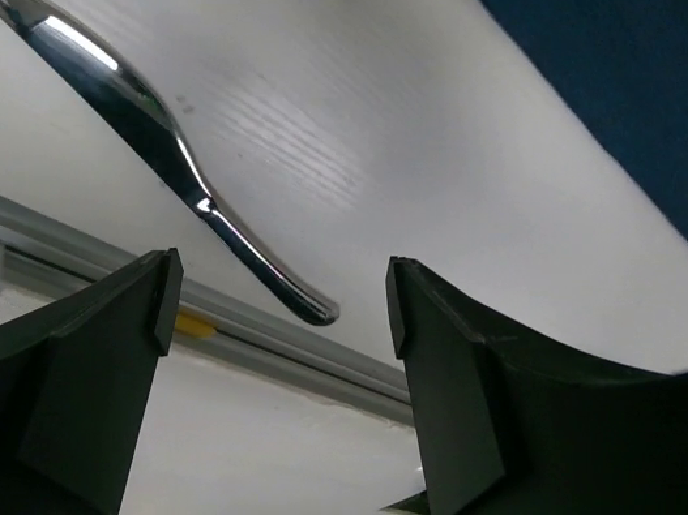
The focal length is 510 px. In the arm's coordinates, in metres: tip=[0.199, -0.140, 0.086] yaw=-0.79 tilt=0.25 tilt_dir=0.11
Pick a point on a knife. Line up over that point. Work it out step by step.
Knife: pixel (145, 136)
Going straight down, the gripper lands at: (256, 126)
Error right in the image ≈ -0.045 m
Error up in the image ≈ -0.002 m
Image right, in the arm's axes = (cos(yaw), sin(yaw)) = (cos(-0.79), sin(-0.79)) = (0.704, -0.710)
Image up, in the arm's axes = (-sin(yaw), cos(yaw)) = (0.710, 0.704)
Move = error right × image right + error up × image up = -0.045 × (0.704, -0.710) + (-0.002) × (0.710, 0.704) = (-0.033, 0.031) m
New position = tip + move = (0.199, -0.140) + (-0.033, 0.031) = (0.166, -0.109) m
Distance to move = √((-0.033)² + 0.031²) = 0.045 m
Lined up before moving (within 0.02 m)? 0.045 ≥ 0.02, so no
